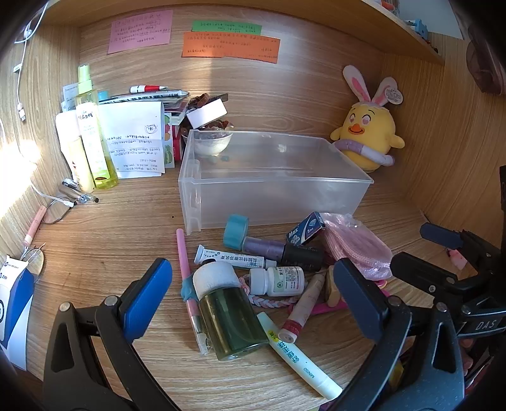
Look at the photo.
- Looking at this photo's reflection in a mirror, which side of the picture is the yellow chick plush at x=366, y=136 on, left or right?
- Left.
- If a grayscale depth render shows close things white and distant things black, which would be blacker, the pale green tube at x=296, y=358 or the green bottle at x=102, y=170?
- The green bottle.
- Subtracting the camera distance of the pale green tube at x=296, y=358 from that of the blue tape roll at x=236, y=229, is the result negative or positive?
- Positive.
- Looking from the camera, where would a wedge on the blue tape roll at x=236, y=229 stop it from drifting sideways into the green bottle at x=102, y=170, right or left?
- Left.
- Say the yellow chick plush at x=366, y=136 is blown rightward. Does it drift toward the middle or the edge of the image?
- The edge.
- Does reaching the blue tape roll at x=236, y=229 with the camera take a longer move than reaching the yellow chick plush at x=366, y=136?
- No.
